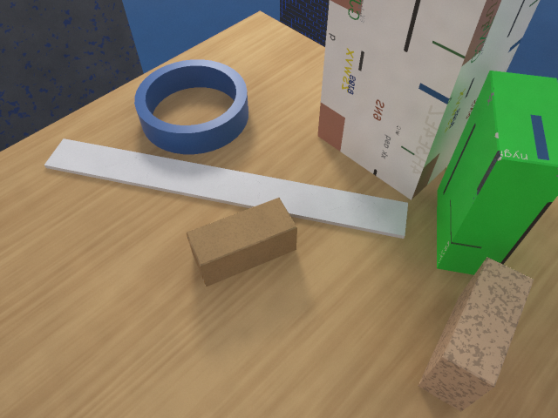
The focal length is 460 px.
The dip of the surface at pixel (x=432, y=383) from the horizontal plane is 90 degrees.
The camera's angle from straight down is 36 degrees.
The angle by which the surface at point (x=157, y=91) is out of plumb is 0 degrees.
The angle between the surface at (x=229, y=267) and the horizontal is 90 degrees.
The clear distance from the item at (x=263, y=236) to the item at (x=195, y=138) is 3 inches.
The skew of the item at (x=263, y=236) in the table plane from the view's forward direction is 65 degrees.
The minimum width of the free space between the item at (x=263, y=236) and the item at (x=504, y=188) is 4 inches.
